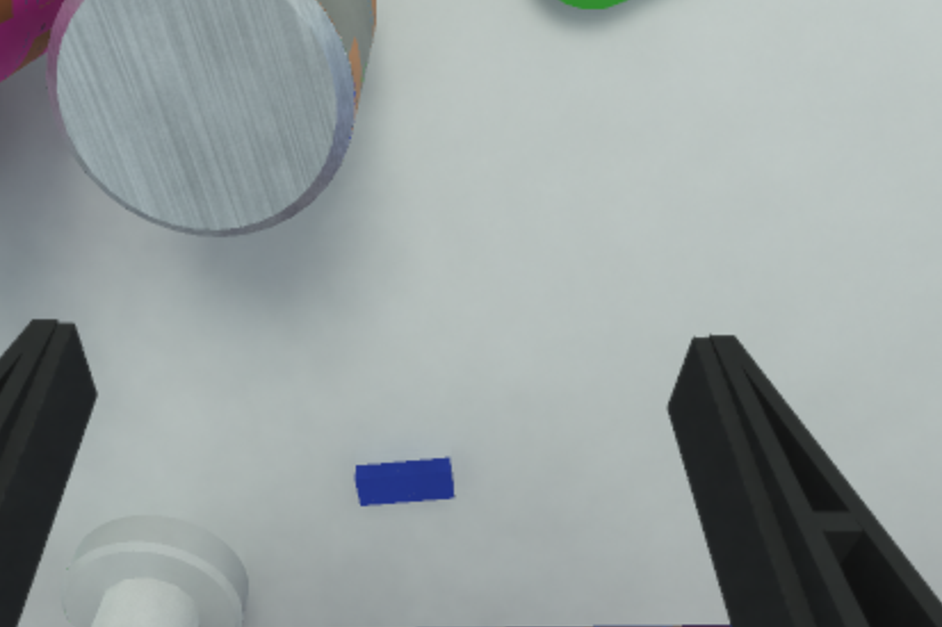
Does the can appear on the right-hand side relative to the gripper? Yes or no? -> No
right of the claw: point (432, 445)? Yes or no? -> Yes
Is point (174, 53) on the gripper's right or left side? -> left
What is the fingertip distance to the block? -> Something like 11.6 inches.
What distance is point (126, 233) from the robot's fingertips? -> About 10.2 inches from point (126, 233).
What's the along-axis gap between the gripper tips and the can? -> Something like 4.2 inches.
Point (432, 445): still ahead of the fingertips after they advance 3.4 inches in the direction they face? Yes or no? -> Yes
